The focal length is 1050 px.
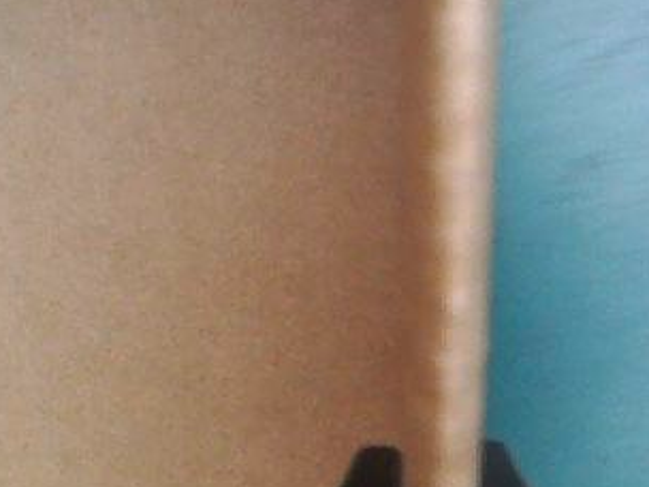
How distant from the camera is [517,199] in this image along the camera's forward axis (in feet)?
0.711

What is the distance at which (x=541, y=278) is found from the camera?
0.218 metres

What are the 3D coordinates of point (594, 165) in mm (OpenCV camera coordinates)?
(56, -16, 214)

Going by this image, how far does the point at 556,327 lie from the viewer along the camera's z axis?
0.219m

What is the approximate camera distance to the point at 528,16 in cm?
21.2

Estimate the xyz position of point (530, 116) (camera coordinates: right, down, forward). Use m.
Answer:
(0.042, -0.026, 0.214)

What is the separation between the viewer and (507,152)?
0.216 meters

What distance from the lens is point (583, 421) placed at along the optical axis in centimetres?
22.0

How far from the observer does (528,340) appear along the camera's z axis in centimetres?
22.0

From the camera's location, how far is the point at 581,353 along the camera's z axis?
8.61 inches
